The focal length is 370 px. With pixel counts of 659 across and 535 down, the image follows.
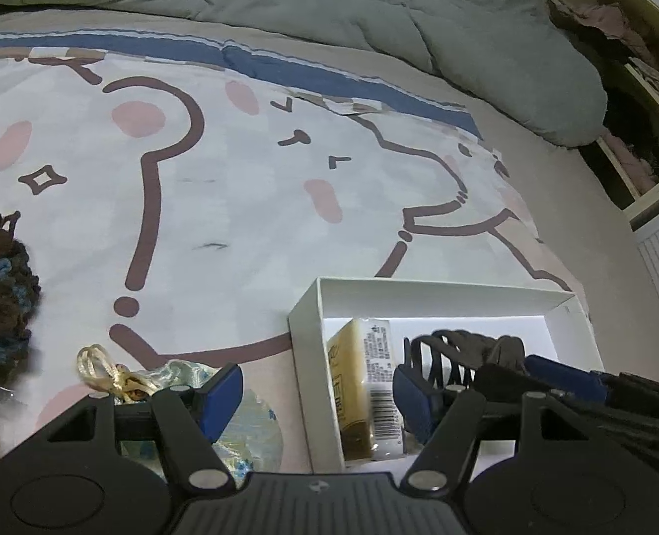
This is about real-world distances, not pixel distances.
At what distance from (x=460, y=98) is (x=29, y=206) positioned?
27.04 inches

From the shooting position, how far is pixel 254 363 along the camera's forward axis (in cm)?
21.1

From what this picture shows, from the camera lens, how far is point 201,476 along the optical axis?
59 mm

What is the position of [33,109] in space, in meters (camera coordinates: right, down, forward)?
(-0.231, -0.130, 0.203)

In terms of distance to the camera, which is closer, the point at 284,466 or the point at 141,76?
the point at 284,466

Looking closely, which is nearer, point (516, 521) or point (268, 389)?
point (516, 521)

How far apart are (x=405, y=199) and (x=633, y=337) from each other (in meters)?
0.59

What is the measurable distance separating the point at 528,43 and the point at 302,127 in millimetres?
813

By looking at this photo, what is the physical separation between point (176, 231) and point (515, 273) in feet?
1.14

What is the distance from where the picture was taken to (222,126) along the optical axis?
289mm

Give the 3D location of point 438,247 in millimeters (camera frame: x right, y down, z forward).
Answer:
(103, -19, 340)

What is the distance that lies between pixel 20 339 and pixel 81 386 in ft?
0.14

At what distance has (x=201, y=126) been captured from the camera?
278 millimetres

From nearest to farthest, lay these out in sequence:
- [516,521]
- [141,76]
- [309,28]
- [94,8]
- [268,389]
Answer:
[516,521] → [268,389] → [141,76] → [94,8] → [309,28]

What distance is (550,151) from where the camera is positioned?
77.3 centimetres

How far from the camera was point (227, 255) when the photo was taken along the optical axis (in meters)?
0.24

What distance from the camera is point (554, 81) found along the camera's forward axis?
2.455ft

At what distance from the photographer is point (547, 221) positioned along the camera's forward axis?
0.54 meters

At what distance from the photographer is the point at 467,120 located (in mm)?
553

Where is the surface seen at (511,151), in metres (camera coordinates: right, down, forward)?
(0.341, -0.220, 0.613)

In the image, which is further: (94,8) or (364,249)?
(94,8)

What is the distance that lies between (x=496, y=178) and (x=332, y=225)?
0.30 meters

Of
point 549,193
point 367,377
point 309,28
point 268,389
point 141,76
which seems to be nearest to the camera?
point 367,377
